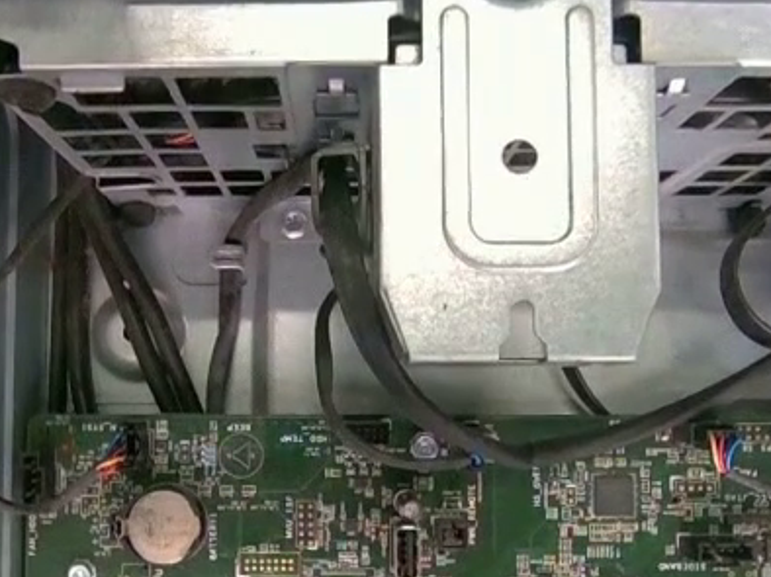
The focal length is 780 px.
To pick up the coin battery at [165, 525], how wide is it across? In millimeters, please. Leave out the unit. 22
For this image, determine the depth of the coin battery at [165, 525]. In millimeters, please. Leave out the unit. 207
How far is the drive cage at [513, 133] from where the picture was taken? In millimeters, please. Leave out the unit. 134
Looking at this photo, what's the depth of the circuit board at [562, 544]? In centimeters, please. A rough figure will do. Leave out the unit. 21
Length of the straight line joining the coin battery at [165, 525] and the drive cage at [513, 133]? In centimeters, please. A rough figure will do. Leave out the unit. 13
